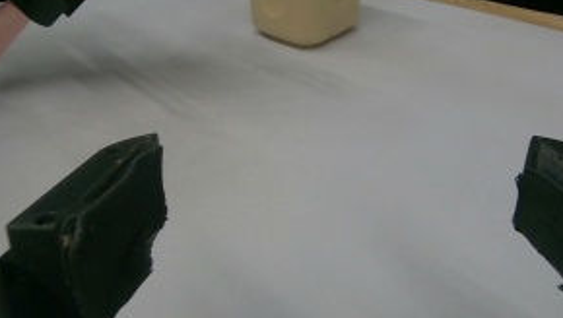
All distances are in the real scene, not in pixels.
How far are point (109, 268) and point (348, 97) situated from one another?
0.24 meters

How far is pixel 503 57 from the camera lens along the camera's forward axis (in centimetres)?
33.1

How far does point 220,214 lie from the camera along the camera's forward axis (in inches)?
8.57

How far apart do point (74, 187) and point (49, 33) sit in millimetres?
427

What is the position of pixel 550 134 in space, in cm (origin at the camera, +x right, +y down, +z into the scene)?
(16.4, -1.5, 24.9)

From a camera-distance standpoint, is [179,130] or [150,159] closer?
[150,159]

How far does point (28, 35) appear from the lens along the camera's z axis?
1.397 feet

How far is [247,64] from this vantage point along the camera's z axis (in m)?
0.35

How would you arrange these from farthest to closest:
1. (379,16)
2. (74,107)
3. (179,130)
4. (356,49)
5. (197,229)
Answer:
(379,16) → (356,49) → (74,107) → (179,130) → (197,229)

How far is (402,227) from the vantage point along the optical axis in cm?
20.2

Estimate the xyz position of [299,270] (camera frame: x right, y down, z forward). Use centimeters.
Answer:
(0.8, 4.9, 18.8)

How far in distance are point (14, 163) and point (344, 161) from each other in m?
0.20

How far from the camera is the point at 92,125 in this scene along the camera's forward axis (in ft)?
0.95

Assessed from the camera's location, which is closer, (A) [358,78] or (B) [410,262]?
(B) [410,262]

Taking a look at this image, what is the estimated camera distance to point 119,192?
0.08m

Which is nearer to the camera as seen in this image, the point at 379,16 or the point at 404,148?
the point at 404,148

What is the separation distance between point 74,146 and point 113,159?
0.704ft

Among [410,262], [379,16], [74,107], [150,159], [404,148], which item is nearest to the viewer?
[150,159]

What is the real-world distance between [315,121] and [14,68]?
0.27 meters

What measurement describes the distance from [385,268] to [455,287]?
0.03 m

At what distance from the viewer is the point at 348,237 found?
20.0 cm

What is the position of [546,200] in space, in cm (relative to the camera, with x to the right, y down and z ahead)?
(5.3, 0.8, 8.3)

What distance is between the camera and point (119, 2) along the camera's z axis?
49.0 cm
